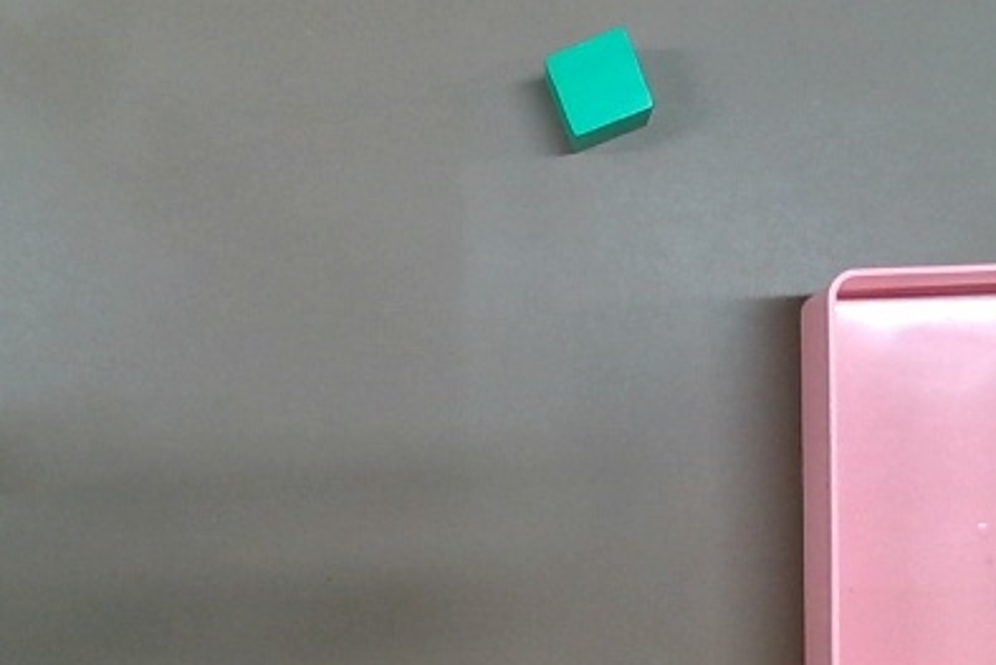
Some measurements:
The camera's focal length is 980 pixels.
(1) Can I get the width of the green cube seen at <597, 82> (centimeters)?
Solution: 5.0 cm.
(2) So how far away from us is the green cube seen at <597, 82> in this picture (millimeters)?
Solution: 557 mm.
